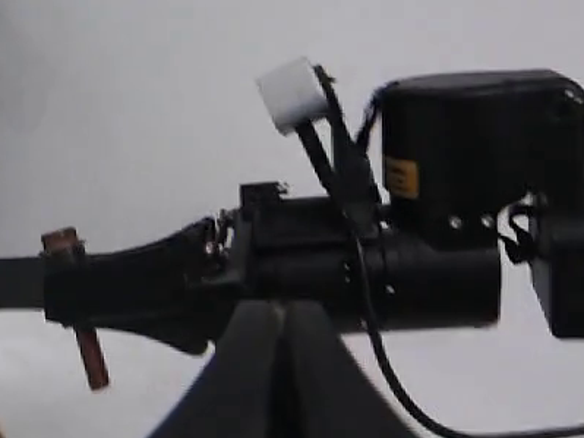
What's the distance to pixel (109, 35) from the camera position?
Roughly 0.923 m.
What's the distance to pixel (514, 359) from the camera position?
Roughly 0.705 m.
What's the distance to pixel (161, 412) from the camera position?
Roughly 0.636 m.
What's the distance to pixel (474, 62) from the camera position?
Roughly 0.692 m.
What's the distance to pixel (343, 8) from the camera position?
Roughly 0.758 m.
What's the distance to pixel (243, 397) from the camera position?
Roughly 0.088 m.
